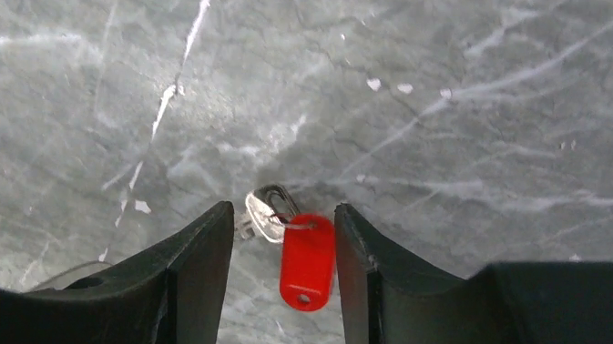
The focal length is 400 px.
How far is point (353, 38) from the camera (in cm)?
13.5
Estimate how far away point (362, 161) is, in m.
0.148
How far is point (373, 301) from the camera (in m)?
0.068
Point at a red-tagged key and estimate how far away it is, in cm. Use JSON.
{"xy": [310, 232], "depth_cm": 15.8}
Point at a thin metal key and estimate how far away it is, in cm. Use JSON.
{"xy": [267, 202], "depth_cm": 16.4}
